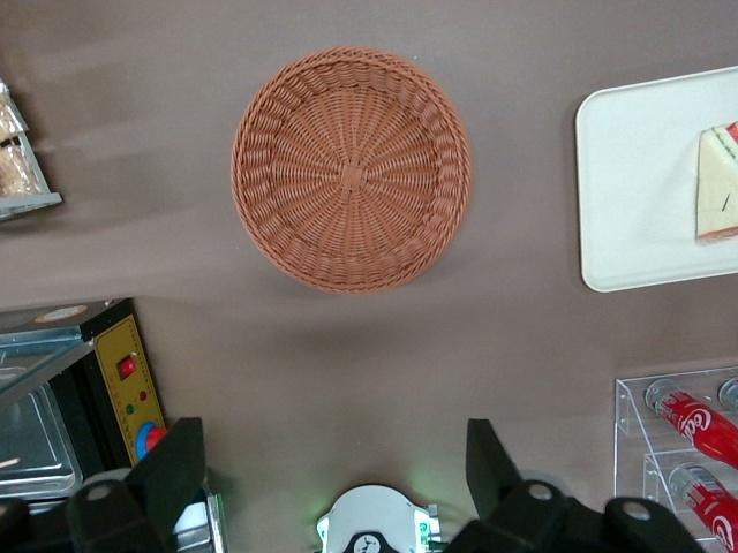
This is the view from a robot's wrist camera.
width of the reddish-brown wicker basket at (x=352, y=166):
29 centimetres
